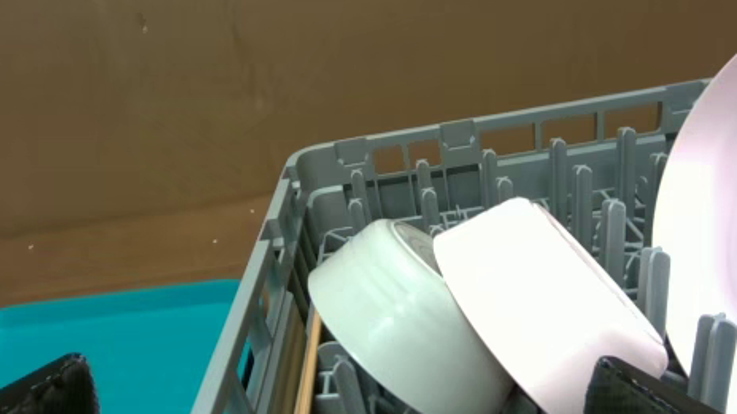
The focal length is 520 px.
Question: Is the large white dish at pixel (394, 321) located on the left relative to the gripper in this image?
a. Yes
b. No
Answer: b. No

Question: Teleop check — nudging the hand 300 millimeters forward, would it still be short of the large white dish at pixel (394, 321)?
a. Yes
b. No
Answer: b. No

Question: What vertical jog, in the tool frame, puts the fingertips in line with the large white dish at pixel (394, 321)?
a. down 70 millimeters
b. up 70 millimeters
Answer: a. down 70 millimeters

